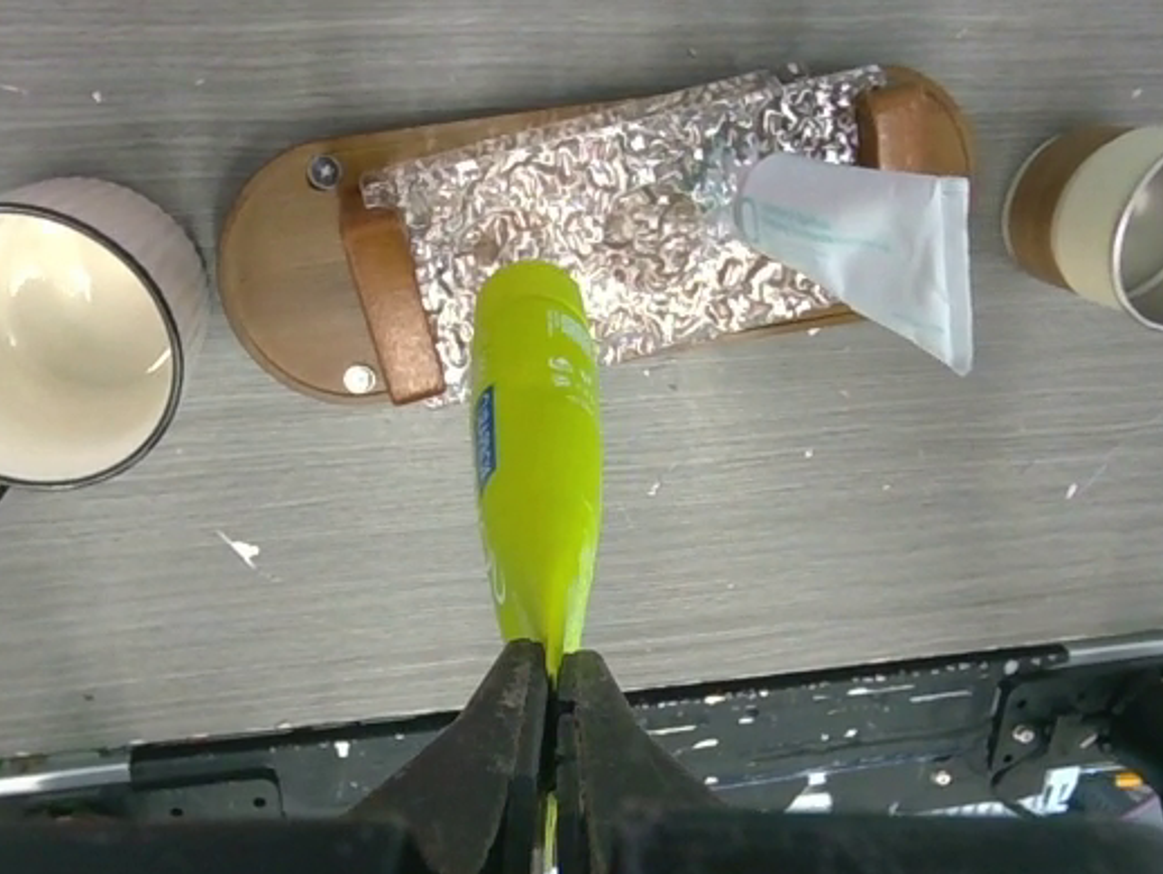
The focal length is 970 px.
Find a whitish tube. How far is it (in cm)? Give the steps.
Position in the image: (858, 221)
Edge pixels: (840, 300), (916, 173)
Size in the image = √((916 - 840)² + (300 - 173)²) = 148 px
Actual size ≈ 4.0 cm
Distance from the camera = focal length × actual size / size in the image = 970 × 4.0 / 148 = 26.2 cm
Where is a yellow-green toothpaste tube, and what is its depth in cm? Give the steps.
Position in the image: (537, 452)
Edge pixels: (476, 475), (601, 464)
Size in the image = √((601 - 476)² + (475 - 464)²) = 125 px
Actual size ≈ 2.1 cm
Distance from the camera = focal length × actual size / size in the image = 970 × 2.1 / 125 = 16.3 cm
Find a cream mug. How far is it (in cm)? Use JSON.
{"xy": [28, 342], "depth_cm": 35.6}
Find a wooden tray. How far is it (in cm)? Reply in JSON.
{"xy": [286, 248], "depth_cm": 36.2}
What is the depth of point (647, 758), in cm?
9.5
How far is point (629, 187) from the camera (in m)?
0.315
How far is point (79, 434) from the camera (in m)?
0.314
